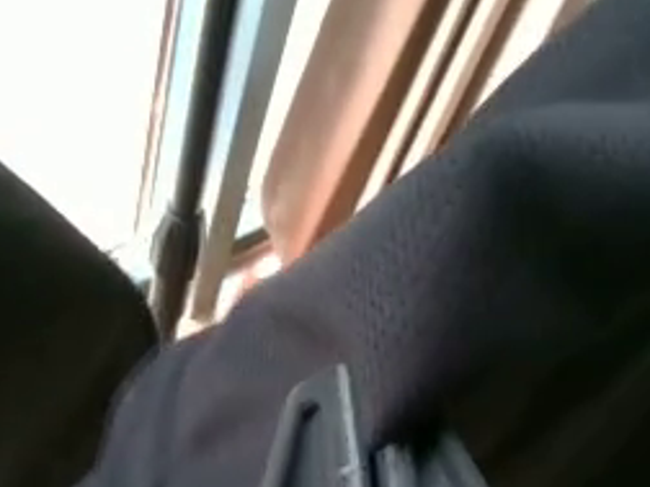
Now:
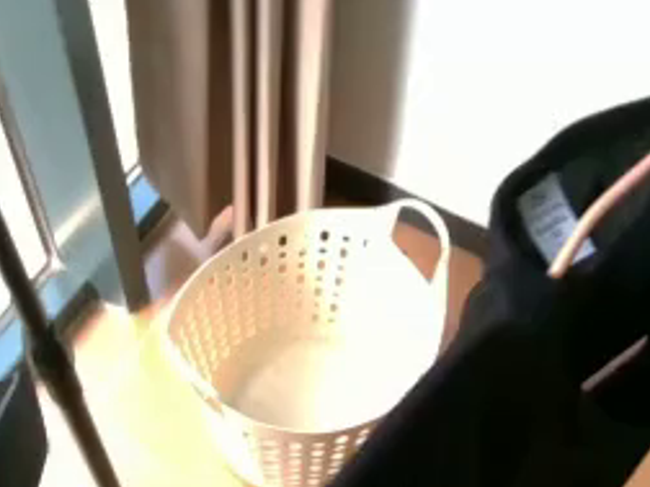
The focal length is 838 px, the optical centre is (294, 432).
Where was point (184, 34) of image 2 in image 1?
[365, 73]
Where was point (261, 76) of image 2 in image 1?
[418, 143]
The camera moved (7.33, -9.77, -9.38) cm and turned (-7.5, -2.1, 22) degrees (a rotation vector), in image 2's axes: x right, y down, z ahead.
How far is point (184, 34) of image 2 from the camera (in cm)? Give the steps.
Match in image 1: (365, 73)
Lens distortion: small
Corrected for the turn = (365, 73) rotated by (7.5, 2.1, -22) degrees = (230, -70)
Disparity in y = -70 - 34 = -104 px
Pixels from centre = -70 - 432 = -502 px
Depth = (focal length × move down - pixels from centre × move ahead) / disparity = (838 × (-9.77) - (-502) × (-9.38)) / (-104) = (-8187.26 - 4708.76) / (-104) = -12896.02 / (-104) = 124.0 cm
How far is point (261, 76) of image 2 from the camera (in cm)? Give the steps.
Match in image 1: (418, 143)
Lens distortion: small
Corrected for the turn = (418, 143) rotated by (7.5, 2.1, -22) degrees = (310, -19)
Disparity in y = -19 - 76 = -95 px
Pixels from centre = -19 - 432 = -451 px
Depth = (focal length × move down - pixels from centre × move ahead) / disparity = (838 × (-9.77) - (-451) × (-9.38)) / (-95) = (-8187.26 - 4230.38) / (-95) = -12417.64 / (-95) = 130.7 cm
